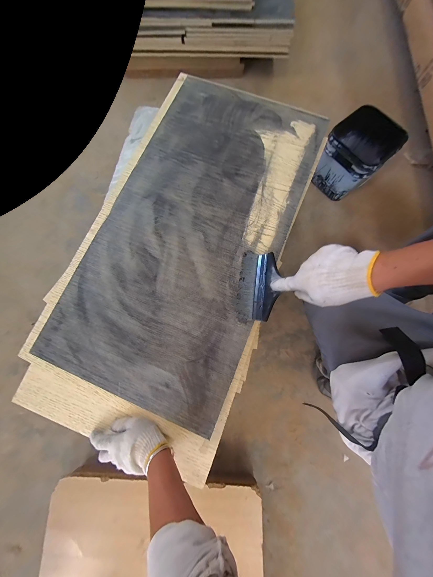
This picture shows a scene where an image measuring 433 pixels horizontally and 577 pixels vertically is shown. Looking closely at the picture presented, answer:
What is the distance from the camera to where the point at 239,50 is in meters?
0.798

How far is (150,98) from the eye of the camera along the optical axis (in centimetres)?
90.4

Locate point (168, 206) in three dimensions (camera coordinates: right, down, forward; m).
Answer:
(-0.131, -0.226, 0.516)

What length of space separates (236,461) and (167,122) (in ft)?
3.590

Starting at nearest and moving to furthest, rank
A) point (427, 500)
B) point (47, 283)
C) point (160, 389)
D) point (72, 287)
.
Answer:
point (427, 500) → point (160, 389) → point (72, 287) → point (47, 283)

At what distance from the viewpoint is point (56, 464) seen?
0.618m

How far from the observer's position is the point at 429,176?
813 millimetres

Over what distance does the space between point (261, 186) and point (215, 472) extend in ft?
2.955

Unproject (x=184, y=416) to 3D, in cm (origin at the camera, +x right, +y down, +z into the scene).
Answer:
(-7.0, 28.6, 41.7)

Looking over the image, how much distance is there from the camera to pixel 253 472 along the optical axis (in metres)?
0.612

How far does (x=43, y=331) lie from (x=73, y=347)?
0.294 ft

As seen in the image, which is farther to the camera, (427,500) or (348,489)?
(348,489)

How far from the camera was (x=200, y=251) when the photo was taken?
1.613 feet

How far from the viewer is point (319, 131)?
1.780 ft

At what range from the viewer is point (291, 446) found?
631 mm

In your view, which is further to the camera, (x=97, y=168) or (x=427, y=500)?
(x=97, y=168)

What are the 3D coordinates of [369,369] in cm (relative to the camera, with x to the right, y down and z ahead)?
(30.0, 15.9, 36.7)

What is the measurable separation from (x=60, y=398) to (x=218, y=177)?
704mm

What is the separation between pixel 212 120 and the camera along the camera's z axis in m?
0.562

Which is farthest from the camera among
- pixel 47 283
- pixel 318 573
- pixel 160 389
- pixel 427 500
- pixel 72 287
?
pixel 47 283

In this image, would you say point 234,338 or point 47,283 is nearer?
point 234,338

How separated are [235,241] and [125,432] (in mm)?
508

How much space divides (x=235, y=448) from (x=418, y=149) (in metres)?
1.432
